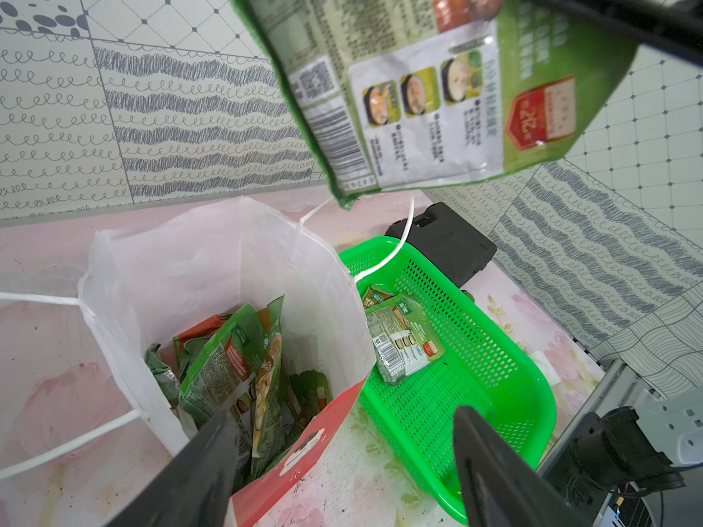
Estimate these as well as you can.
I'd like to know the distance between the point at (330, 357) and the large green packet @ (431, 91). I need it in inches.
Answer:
Approximately 9.2in.
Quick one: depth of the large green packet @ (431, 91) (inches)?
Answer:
Approximately 5.2in.
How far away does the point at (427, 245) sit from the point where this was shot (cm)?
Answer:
Approximately 65.4cm.
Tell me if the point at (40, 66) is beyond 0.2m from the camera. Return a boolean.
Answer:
True
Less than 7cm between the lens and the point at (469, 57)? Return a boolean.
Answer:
False
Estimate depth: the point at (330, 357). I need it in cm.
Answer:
Approximately 29.2cm.
